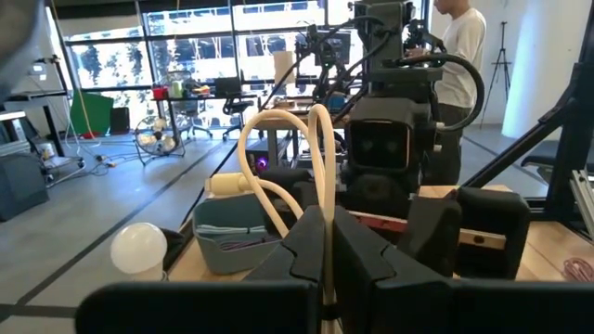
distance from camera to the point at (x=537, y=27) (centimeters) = 356
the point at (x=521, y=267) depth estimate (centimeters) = 47
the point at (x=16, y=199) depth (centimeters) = 272
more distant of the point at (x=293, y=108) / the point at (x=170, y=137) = point at (x=170, y=137)
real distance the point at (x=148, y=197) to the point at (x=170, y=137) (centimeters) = 140
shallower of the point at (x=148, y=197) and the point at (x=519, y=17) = point at (x=148, y=197)
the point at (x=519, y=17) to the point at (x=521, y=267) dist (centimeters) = 478
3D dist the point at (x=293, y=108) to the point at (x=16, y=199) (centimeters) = 270
